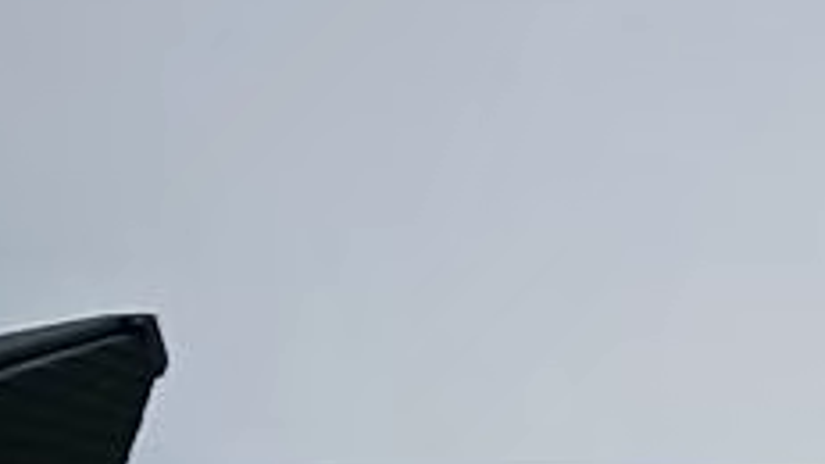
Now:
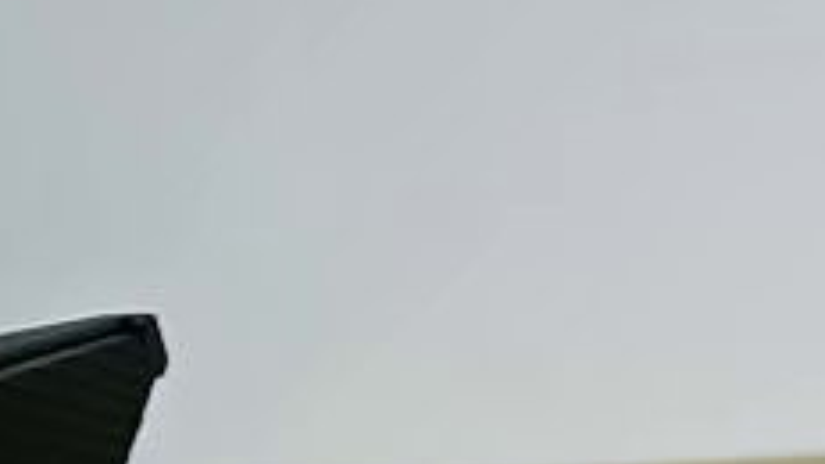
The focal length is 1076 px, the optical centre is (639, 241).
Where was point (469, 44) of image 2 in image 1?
[514, 56]
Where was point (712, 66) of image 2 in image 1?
[760, 82]
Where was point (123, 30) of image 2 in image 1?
[166, 34]
